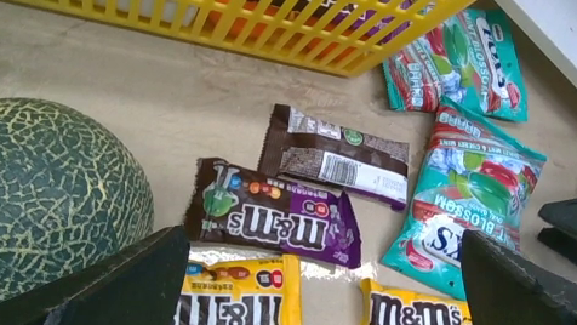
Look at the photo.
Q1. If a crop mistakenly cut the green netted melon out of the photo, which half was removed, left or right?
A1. left

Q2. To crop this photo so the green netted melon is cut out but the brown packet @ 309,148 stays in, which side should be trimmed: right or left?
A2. left

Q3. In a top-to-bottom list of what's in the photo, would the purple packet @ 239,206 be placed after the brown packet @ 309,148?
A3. yes

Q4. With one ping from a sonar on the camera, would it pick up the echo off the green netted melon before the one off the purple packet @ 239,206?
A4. yes

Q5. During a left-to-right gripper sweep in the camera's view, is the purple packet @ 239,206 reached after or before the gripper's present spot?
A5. before

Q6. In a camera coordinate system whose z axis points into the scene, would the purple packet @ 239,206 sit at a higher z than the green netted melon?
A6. yes

